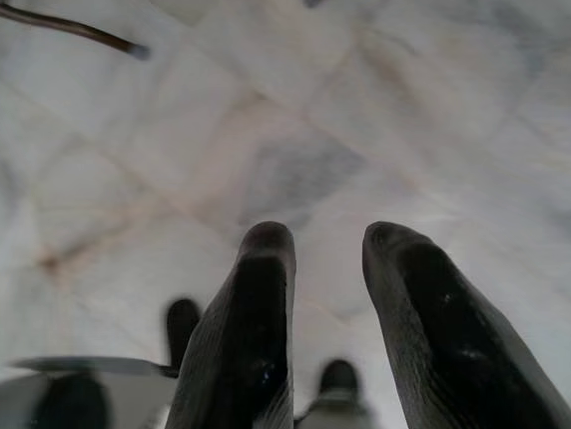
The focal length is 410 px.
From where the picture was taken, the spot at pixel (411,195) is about 0.66 m away.
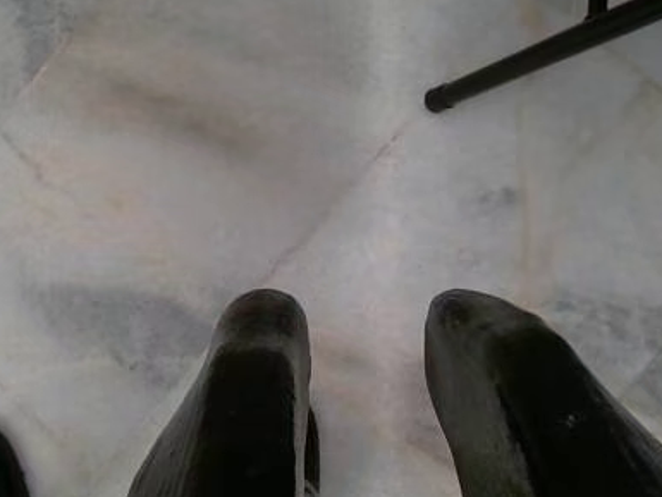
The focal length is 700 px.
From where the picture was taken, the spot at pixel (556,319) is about 0.66 m away.
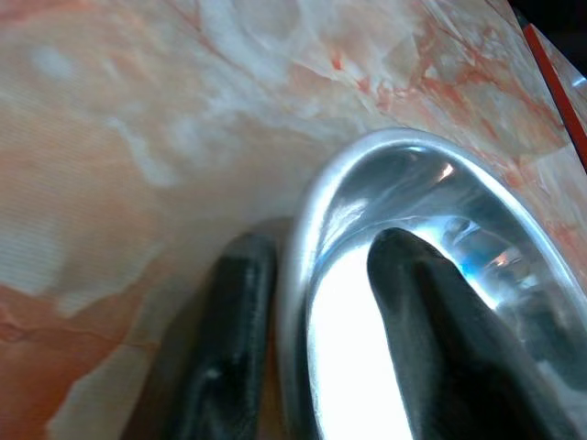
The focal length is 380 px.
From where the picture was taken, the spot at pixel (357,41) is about 0.24 m away.
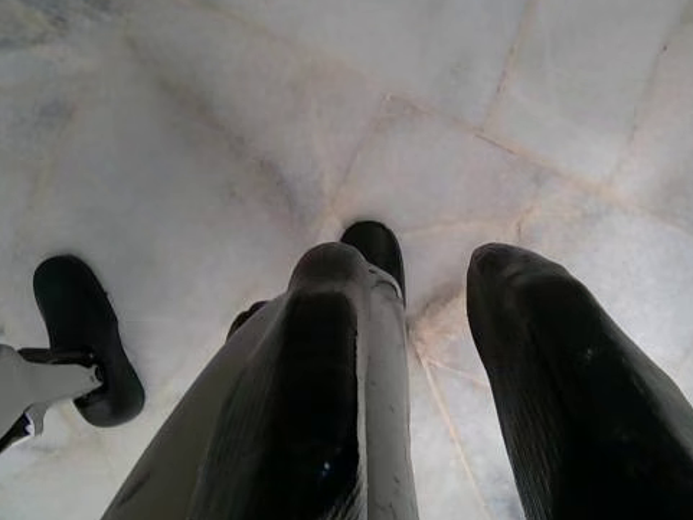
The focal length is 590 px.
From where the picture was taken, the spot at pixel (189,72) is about 0.64 m away.
